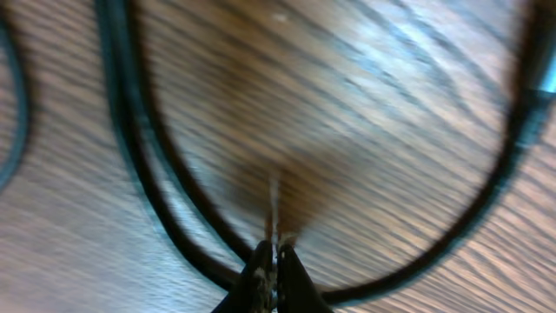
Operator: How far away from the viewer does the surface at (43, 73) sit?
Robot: Roughly 7.5 centimeters.
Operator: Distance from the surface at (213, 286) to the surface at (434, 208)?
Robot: Best guess: 8.4 centimeters.
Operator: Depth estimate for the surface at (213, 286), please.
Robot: The surface at (213, 286) sits about 10.7 centimeters away.
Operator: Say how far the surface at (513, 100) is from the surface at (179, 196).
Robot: Roughly 10.3 centimeters.
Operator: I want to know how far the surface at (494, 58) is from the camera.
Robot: It's roughly 7.4 centimeters from the lens.
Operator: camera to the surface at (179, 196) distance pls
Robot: Around 9.1 centimeters.
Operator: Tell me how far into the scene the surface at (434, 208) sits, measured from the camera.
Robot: Depth: 9.3 centimeters.
